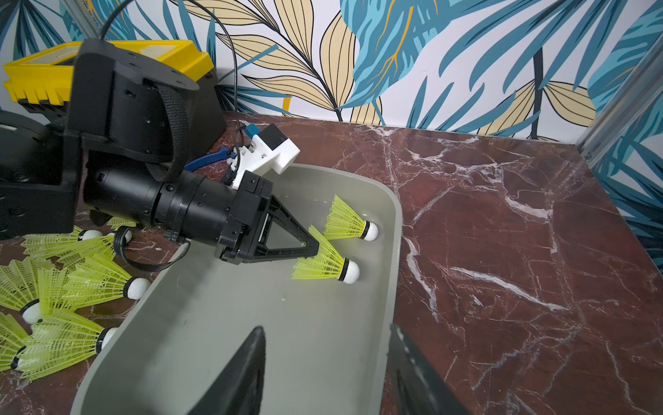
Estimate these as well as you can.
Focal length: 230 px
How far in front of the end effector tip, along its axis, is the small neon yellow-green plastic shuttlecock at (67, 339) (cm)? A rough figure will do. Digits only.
11

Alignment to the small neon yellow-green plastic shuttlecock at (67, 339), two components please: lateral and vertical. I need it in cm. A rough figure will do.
30 left; 16 down

